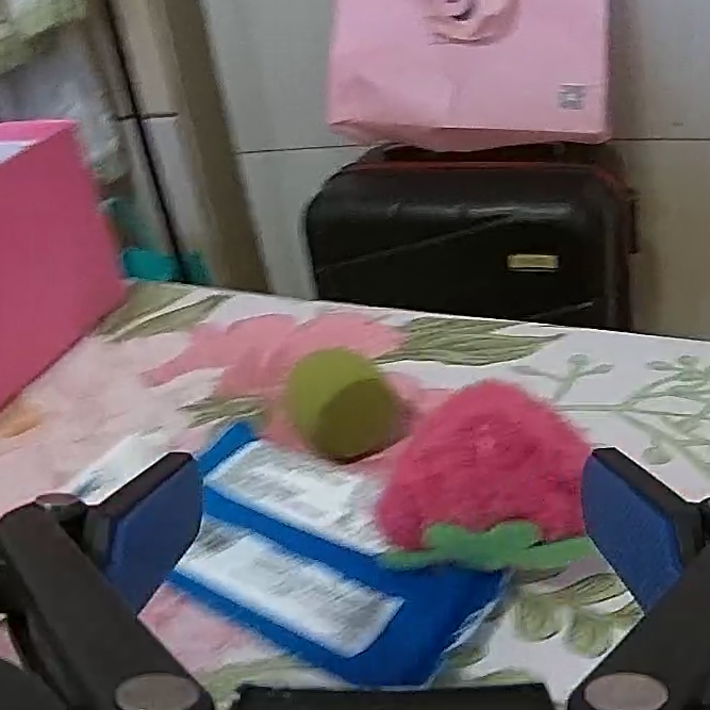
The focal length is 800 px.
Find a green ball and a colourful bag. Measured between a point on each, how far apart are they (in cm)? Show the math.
Green ball: pixel (337, 399), depth: about 28.3 cm
Colourful bag: pixel (468, 39), depth: about 81.3 cm
Offset in the image plane: about 32.0 cm
Depth offset = 81.3 - 28.3 = 53.0 cm
Distance = sqrt(offset in the image plane^2 + depth offset^2) = sqrt(32.0^2 + 53.0^2) = 61.9 cm
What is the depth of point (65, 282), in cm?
39.6
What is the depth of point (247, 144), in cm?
111.9
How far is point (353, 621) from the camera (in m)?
0.209
